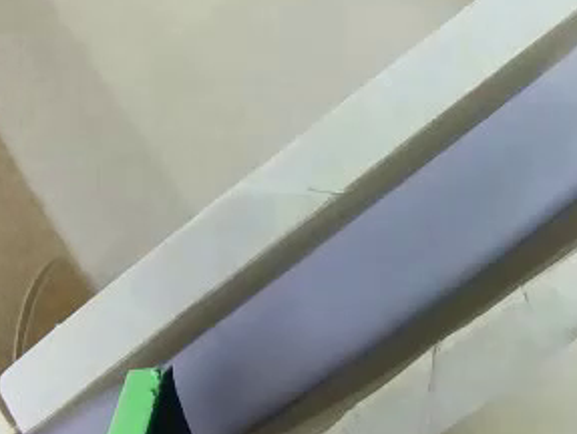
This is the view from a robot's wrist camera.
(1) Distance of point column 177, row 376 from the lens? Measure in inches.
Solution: 9.8 in
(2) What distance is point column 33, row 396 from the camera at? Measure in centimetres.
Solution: 16.5 cm
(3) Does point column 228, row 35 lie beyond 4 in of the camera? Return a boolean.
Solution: true
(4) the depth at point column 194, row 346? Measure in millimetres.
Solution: 247 mm
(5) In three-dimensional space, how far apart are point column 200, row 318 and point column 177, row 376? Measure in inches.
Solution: 3.1 in
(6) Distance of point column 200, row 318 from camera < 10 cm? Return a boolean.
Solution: false
